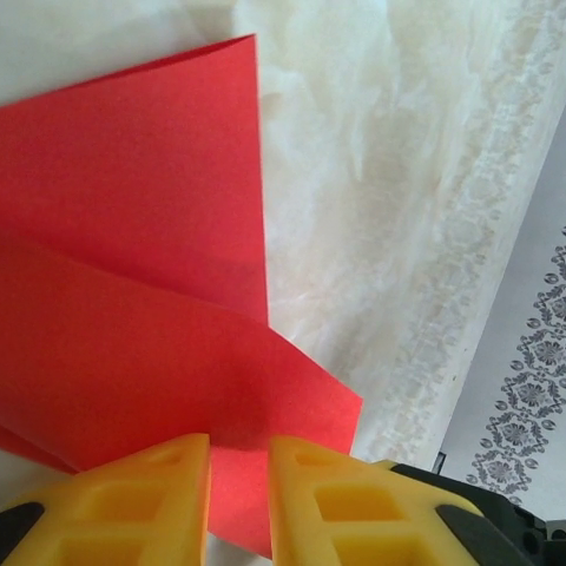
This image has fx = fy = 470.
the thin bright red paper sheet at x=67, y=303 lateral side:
left
